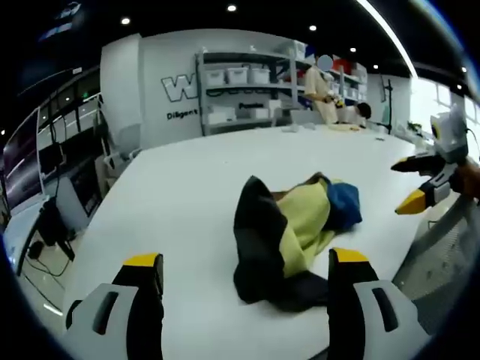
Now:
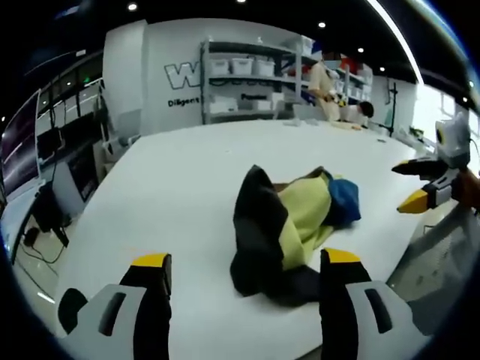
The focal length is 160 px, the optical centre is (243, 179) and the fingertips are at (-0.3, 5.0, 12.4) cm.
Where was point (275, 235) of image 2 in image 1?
[275, 244]
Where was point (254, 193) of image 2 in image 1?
[253, 203]
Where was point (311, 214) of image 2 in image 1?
[310, 220]
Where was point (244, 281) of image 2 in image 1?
[247, 289]
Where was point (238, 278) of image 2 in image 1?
[241, 287]
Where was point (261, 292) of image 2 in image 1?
[265, 299]
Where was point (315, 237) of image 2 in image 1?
[316, 242]
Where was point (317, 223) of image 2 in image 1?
[317, 229]
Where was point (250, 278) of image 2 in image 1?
[252, 286]
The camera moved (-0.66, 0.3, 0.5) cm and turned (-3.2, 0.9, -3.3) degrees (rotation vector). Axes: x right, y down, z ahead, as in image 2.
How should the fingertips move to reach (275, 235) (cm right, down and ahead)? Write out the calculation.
Same point in image 1: (275, 244)
Lens distortion: small
Without the rotation = (275, 244) rotated by (3.2, -0.9, 3.3) degrees = (268, 235)
Disparity in x = 268 − 275 = -7 px, too small to triangulate
Depth by eye ≈ 18.4 cm
Right of the camera ≈ 3.9 cm
Down from the camera ≈ 6.8 cm
From the fingertips = (right, down, depth) − fingertips = (3.9, 6.8, 18.4) − (-0.3, 5.0, 12.4) = (4.2, 1.8, 6.0) cm
Between the fingers? no
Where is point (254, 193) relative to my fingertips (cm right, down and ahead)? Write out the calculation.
Same point in image 1: (253, 203)
Lens distortion: small
Without the rotation = (253, 203) rotated by (3.2, -0.9, 3.3) degrees = (249, 194)
Disparity in x = 249 − 254 = -5 px, too small to triangulate
Depth by eye ≈ 21.1 cm
Right of the camera = (x − centre x) × depth ÷ focal length = (254 − 243) × 21.1 ÷ 160 = 1.5 cm
Down from the camera = (y − centre y) × depth ÷ focal length = (193 − 179) × 21.1 ÷ 160 = 1.8 cm
From the fingertips = (right, down, depth) − fingertips = (1.5, 1.8, 21.1) − (-0.3, 5.0, 12.4) = (1.8, -3.2, 8.7) cm
Between the fingers? no
